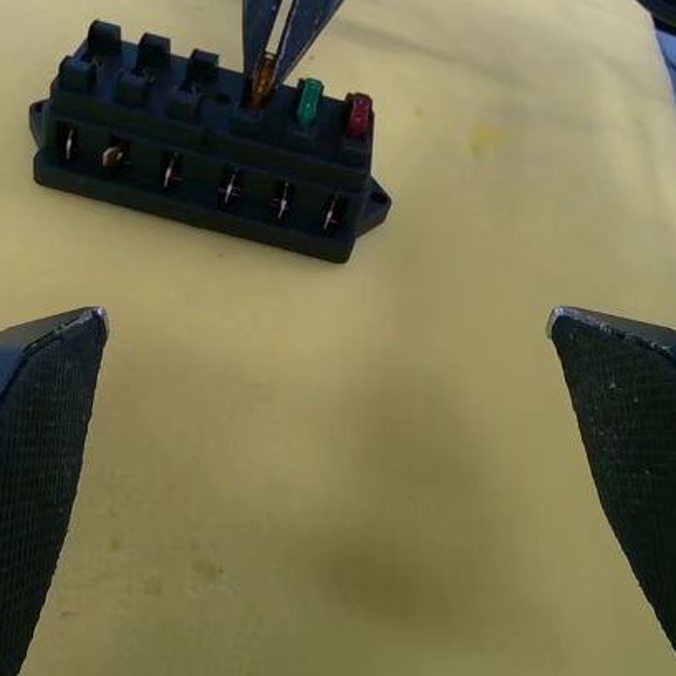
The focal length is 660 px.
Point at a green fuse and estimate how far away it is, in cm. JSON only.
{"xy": [312, 88], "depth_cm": 18.3}
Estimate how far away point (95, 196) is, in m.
0.190
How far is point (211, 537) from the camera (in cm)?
13.4
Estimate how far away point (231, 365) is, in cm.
16.4
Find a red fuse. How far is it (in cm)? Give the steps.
Pixel: (360, 105)
Edge pixels: (359, 93), (359, 138)
Apparent size = 138 - 93 = 45 px
Actual size ≈ 1.3 cm
Distance = focal length × actual size / apparent size = 660 × 1.3 / 45 = 19.1 cm
